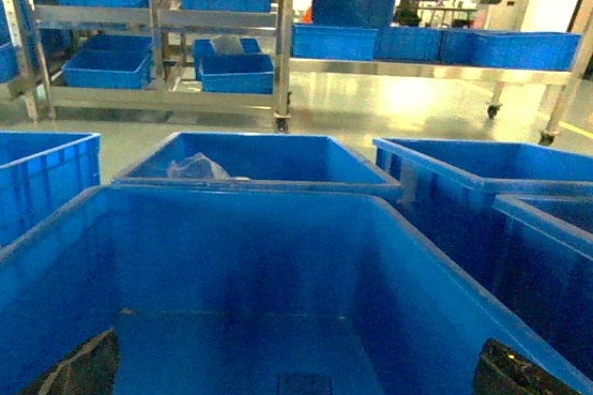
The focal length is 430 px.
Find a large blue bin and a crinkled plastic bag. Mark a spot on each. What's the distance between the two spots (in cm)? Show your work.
Large blue bin: pixel (273, 169), depth ≈ 96.0 cm
Crinkled plastic bag: pixel (197, 167), depth ≈ 73.0 cm
Gap across the image ≈ 14.1 cm
Depth gap = 96.0 - 73.0 = 23.0 cm
Straight-line distance = √(gap across the image² + depth gap²) = √(14.1² + 23.0²) = 27.0 cm
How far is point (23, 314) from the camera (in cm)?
30.9
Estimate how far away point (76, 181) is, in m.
0.819
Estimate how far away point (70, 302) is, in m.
0.390
